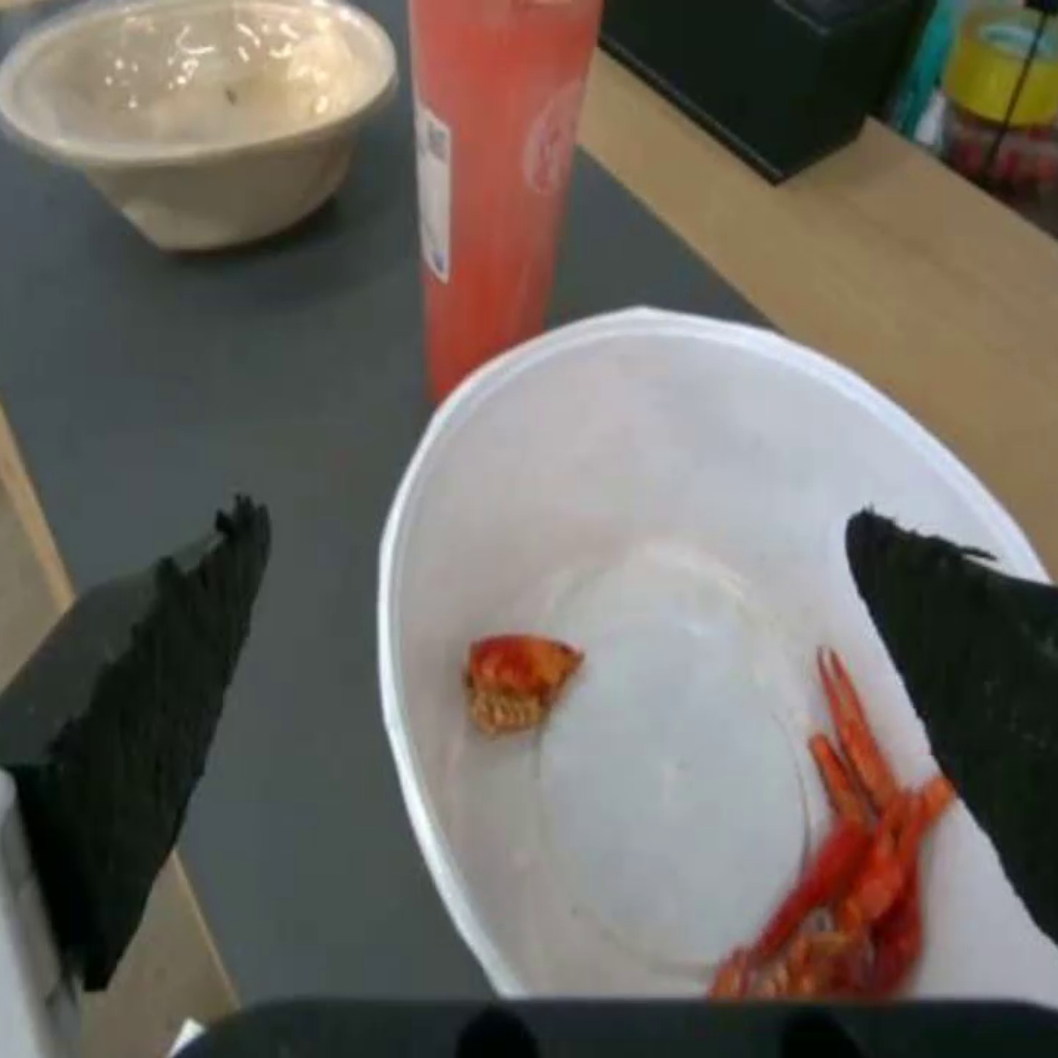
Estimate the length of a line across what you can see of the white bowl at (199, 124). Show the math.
True size ≈ 17.7 cm
Endpoints: (0, 124), (359, 124)
Size in the image = 359 - 0 = 359 px
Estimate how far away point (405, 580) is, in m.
0.231
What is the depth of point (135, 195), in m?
0.385
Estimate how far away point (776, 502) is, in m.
0.316
